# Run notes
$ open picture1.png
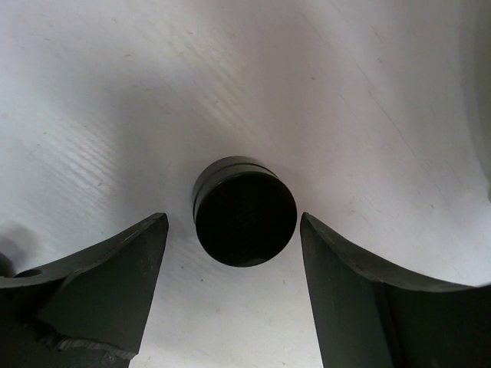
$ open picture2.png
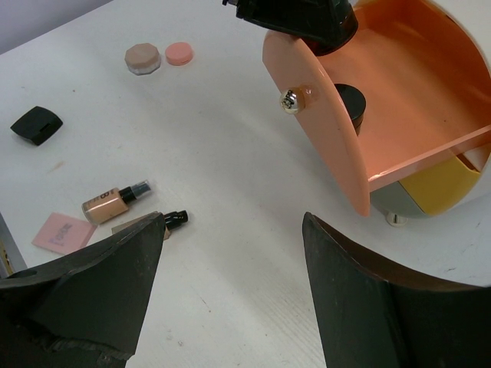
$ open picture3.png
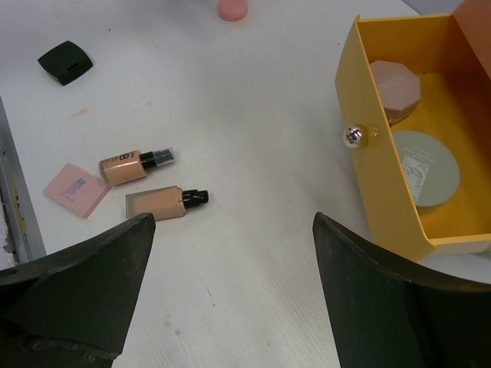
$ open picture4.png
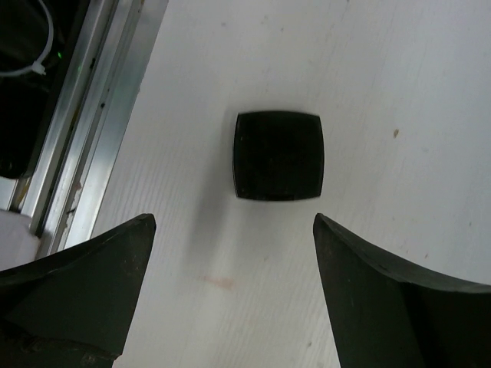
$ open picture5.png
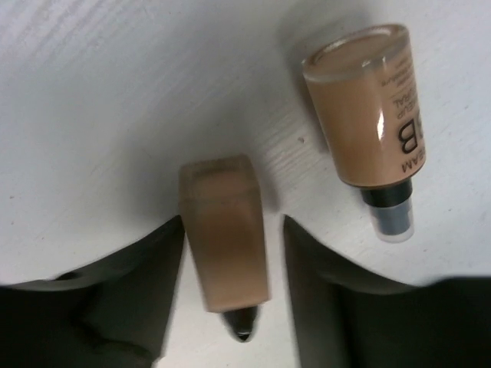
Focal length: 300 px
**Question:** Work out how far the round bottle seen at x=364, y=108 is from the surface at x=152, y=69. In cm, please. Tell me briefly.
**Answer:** roughly 7.9 centimetres

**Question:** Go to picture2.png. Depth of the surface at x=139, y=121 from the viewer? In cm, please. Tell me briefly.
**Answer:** It's 53.9 centimetres away.

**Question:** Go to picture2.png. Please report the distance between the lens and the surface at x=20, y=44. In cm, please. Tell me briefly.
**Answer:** I'd say 71.9 centimetres.

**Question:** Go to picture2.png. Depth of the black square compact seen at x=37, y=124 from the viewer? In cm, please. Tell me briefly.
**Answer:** 52.5 centimetres or so.

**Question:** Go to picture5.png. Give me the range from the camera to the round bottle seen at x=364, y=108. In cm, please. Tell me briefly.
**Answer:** 10.1 centimetres.

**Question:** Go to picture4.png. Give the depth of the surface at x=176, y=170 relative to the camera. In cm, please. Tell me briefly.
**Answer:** The camera is 22.9 centimetres from the surface at x=176, y=170.

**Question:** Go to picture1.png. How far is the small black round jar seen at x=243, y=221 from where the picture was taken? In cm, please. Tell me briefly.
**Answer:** It's about 13.0 centimetres away.

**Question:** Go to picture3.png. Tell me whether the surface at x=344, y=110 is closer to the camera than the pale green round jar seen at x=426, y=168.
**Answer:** no

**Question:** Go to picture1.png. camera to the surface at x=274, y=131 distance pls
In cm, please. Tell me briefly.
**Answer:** It's about 15.1 centimetres away.

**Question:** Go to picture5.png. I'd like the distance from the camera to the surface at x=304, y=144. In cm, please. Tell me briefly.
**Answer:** It's roughly 14.0 centimetres from the lens.

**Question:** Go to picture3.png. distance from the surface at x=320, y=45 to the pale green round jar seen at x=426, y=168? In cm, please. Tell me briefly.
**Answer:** About 33.3 centimetres, straight-line.

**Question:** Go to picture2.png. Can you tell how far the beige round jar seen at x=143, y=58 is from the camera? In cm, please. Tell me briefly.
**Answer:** Looks like 58.5 centimetres.

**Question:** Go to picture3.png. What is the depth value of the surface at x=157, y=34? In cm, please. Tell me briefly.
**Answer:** Close to 53.2 centimetres.

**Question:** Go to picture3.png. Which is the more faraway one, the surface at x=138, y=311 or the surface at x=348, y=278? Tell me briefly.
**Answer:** That would be the surface at x=138, y=311.

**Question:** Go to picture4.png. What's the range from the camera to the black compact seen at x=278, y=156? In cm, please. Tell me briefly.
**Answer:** Depth: 21.5 centimetres.

